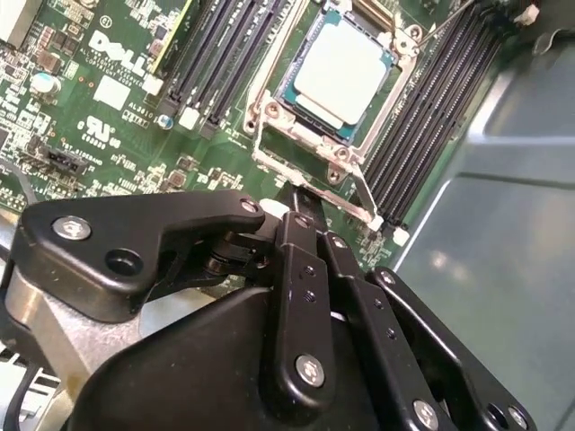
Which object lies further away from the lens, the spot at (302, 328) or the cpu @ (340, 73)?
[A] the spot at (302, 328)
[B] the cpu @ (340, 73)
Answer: B
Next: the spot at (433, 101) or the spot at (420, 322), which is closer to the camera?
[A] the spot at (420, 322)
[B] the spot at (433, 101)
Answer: A
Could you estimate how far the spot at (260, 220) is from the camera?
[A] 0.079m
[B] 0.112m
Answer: B
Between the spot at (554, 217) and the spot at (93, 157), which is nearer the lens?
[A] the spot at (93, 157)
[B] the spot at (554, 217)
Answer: B
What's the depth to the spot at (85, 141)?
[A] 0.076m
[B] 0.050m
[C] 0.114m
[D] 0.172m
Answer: D
